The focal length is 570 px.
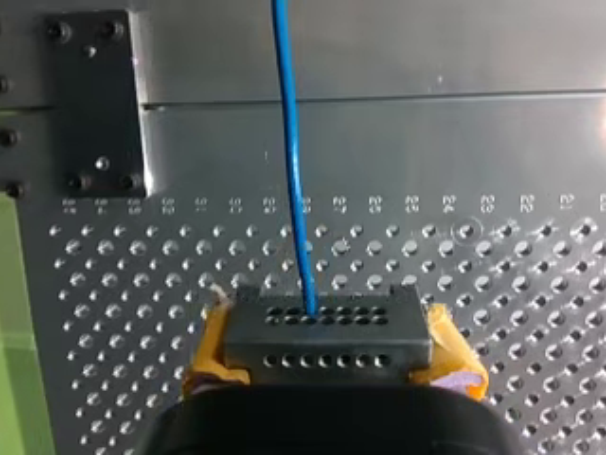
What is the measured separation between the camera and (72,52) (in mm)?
317

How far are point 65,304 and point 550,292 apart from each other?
0.287 m

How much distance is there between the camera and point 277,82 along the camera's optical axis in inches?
12.10

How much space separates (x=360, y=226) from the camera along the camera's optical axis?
32.2 cm

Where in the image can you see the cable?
(290, 150)

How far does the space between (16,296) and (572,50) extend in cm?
34.6

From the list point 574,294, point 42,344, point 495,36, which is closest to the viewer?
point 495,36

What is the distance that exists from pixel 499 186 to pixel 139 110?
0.199 m

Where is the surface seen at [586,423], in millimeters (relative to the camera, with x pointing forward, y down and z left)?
(325, 114, -164)

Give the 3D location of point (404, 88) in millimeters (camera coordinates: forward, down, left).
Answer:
(298, -72, -53)

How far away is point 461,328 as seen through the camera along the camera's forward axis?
1.062 ft

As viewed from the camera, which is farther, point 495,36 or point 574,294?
point 574,294

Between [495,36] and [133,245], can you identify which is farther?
[133,245]

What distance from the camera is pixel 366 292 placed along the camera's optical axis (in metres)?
0.327

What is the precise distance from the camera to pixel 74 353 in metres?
0.365

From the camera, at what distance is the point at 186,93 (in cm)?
31.6

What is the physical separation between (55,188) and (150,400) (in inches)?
5.66

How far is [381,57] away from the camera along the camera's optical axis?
0.974ft
